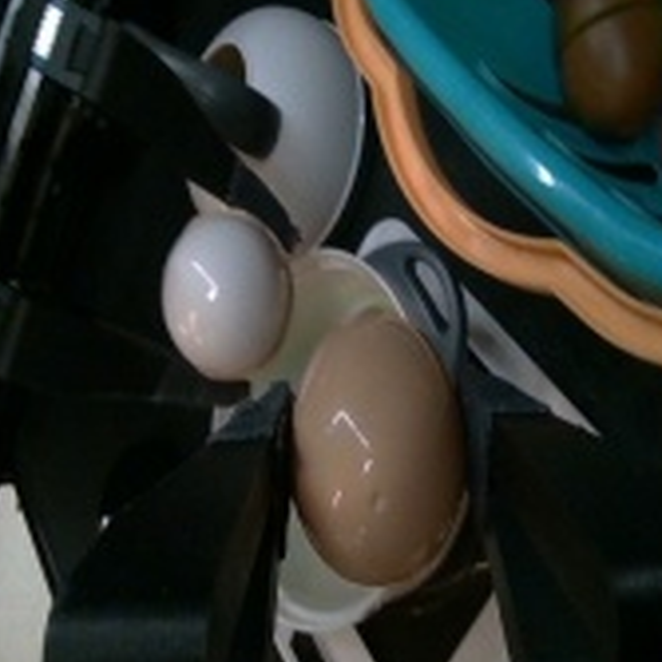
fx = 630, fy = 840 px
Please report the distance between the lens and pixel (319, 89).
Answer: 0.314 m
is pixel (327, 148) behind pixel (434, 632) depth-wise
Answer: yes
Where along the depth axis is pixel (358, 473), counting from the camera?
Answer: 0.113 m
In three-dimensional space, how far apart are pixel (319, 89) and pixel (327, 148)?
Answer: 0.022 m
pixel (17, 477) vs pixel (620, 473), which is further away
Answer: pixel (17, 477)
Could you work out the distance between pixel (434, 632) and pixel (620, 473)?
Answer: 0.196 m
